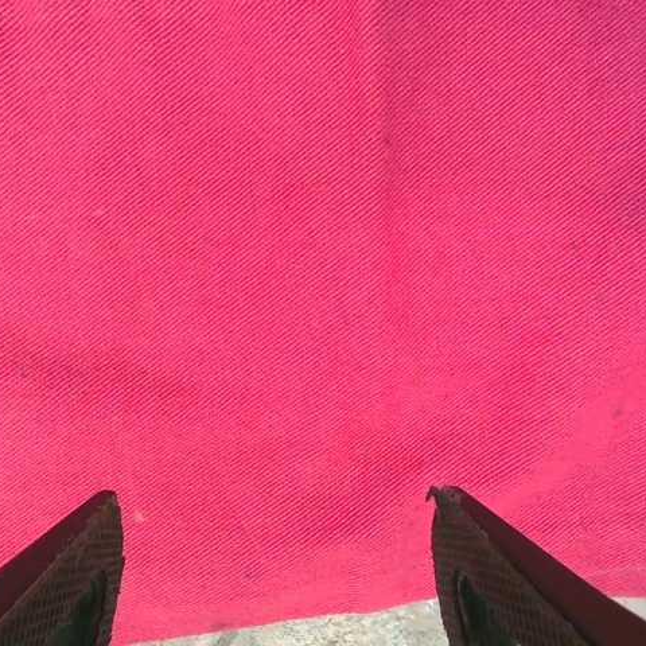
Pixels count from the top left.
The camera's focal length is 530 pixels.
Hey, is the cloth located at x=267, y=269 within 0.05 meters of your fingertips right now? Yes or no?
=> no
